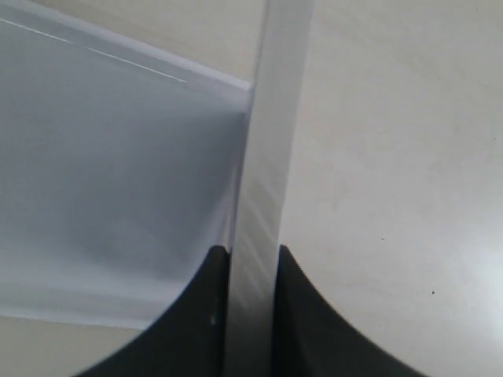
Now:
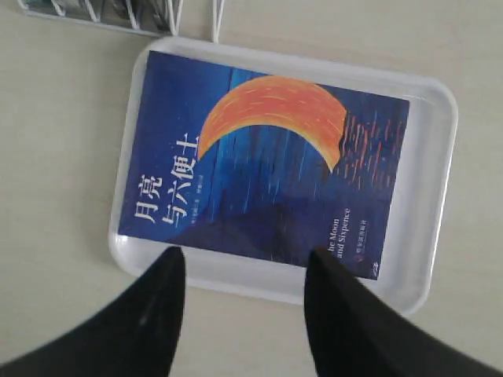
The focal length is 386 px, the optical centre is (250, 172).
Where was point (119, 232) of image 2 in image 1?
out of view
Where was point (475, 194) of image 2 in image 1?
[286, 205]
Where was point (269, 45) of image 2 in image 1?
[78, 14]
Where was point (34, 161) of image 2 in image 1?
out of view
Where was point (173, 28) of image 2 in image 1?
out of view
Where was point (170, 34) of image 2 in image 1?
out of view
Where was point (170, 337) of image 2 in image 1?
on the gripper
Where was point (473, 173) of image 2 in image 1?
[286, 184]
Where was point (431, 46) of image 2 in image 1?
[257, 54]
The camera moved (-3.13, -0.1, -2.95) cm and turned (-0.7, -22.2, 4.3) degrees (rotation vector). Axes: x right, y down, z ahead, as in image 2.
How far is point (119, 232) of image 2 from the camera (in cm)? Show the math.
In image 1: out of view, so can't triangulate
Estimated depth ≈ 31.5 cm
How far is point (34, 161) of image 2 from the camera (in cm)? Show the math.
In image 1: out of view, so can't triangulate
Estimated depth ≈ 32.4 cm
